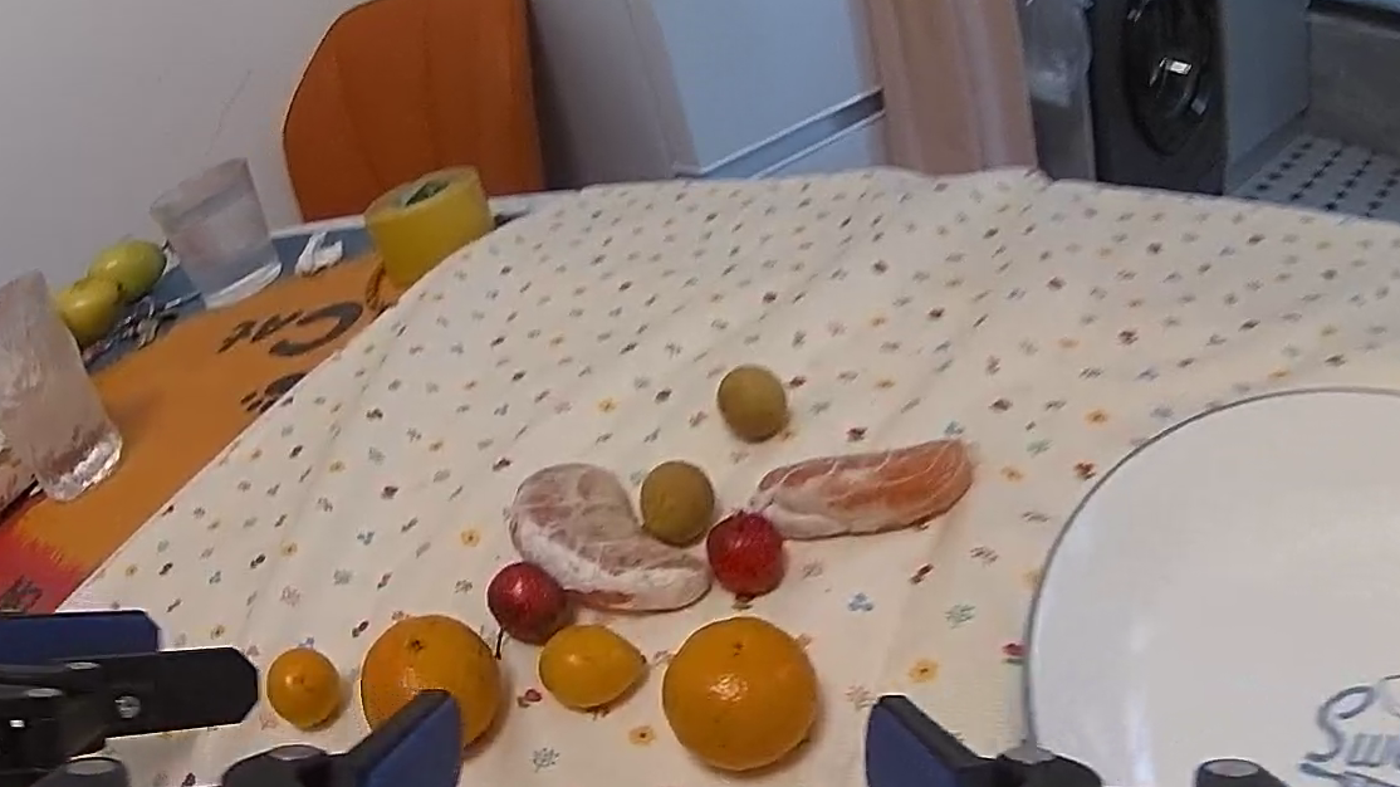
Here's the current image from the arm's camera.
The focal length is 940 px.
The orange fruit at (743, 678) is approximately 0.038m in width.
For the red apple at (743, 547), the width is 0.023m.
Taking depth into account, the white plate at (1385, 587) and the orange fruit at (743, 678) are 0.184m apart.
